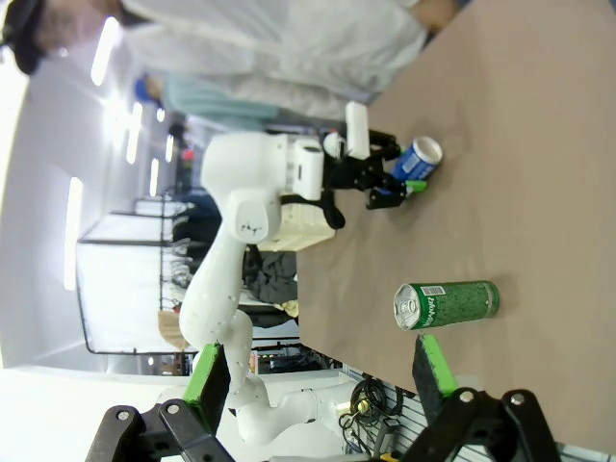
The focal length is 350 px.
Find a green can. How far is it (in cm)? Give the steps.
Pixel: (448, 303)
Edge pixels: (445, 282), (447, 325)
Apparent size = √((447 − 445)² + (325 − 282)²) = 43 px
Actual size ≈ 4.8 cm
Depth = focal length × actual size / apparent size = 350 × 4.8 / 43 = 39.1 cm
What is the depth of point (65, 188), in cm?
235.1
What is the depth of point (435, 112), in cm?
51.8
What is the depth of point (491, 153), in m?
0.40
